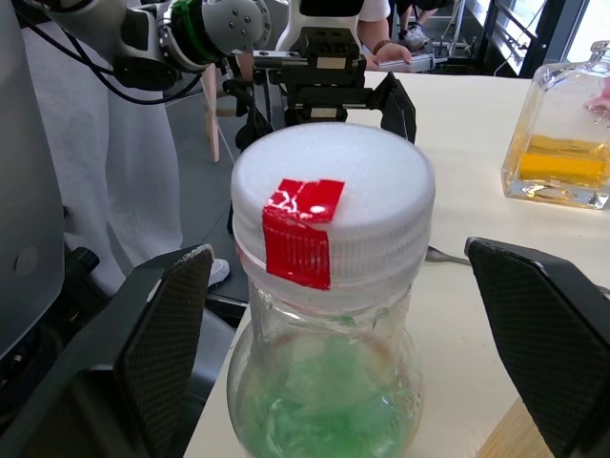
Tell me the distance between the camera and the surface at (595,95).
319 millimetres
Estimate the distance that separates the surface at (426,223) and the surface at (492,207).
321 millimetres
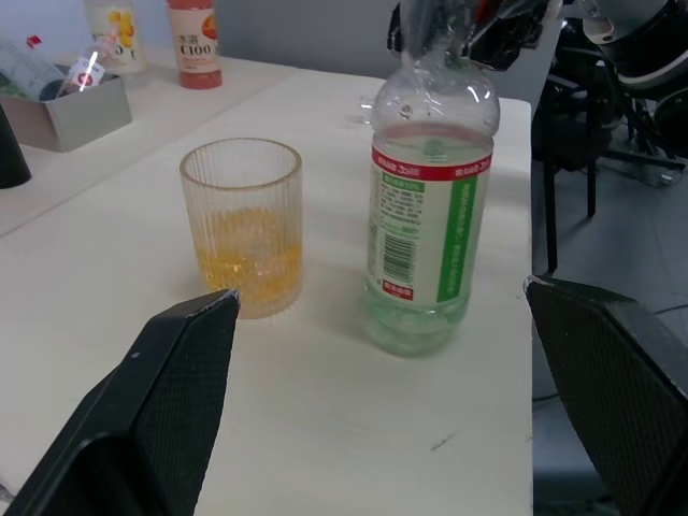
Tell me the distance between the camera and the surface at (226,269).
250 millimetres
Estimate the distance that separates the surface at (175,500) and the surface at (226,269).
193 millimetres
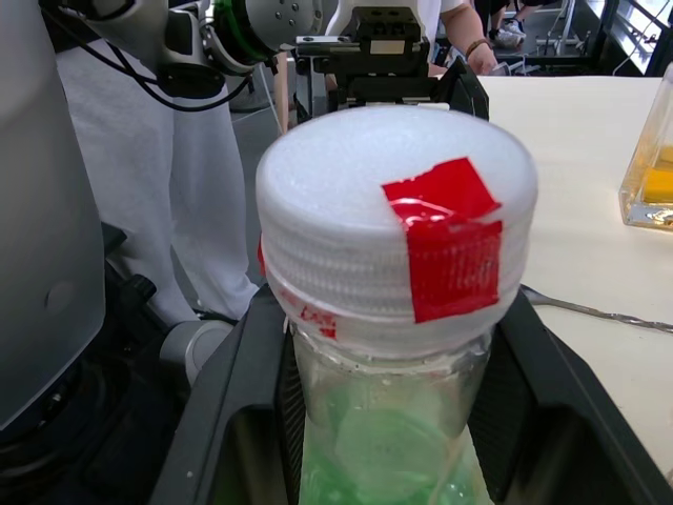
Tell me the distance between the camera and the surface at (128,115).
635 millimetres
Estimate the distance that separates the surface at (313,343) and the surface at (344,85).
189 millimetres
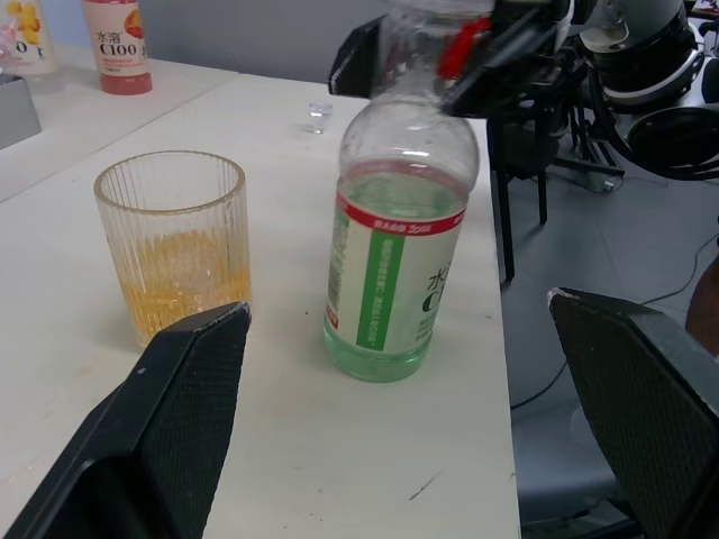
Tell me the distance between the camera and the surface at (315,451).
203 millimetres
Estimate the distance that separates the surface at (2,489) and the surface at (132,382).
176 millimetres
